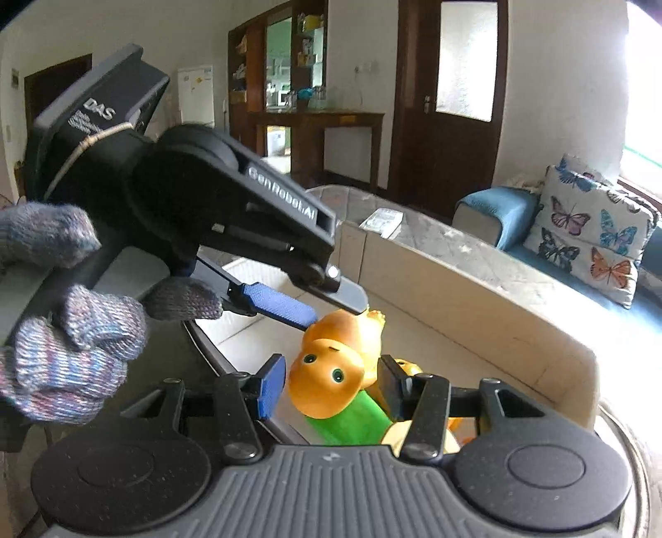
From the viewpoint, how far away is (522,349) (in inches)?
8.95

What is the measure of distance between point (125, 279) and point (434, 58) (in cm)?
258.2

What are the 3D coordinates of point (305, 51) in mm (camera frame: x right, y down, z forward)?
(-275, -2507, 2562)

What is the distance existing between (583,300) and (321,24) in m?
3.22

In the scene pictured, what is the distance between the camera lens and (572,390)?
0.19 meters

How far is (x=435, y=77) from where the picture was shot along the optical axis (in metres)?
1.88

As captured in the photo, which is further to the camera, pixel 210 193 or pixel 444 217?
pixel 444 217

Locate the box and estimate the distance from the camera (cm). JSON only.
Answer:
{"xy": [455, 289], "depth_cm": 26.0}

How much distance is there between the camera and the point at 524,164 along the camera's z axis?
1464 mm

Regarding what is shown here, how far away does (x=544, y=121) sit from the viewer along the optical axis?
1.25 metres

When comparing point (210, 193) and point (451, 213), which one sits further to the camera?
point (451, 213)

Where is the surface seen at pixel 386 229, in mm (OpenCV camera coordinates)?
(84, -90, 461)

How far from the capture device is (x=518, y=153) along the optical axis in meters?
1.47

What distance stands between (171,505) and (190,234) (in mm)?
120

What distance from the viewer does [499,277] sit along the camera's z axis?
389 mm

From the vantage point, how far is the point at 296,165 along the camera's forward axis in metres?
3.11

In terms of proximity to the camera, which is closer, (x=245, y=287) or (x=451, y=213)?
(x=245, y=287)

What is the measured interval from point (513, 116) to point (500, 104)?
0.11m
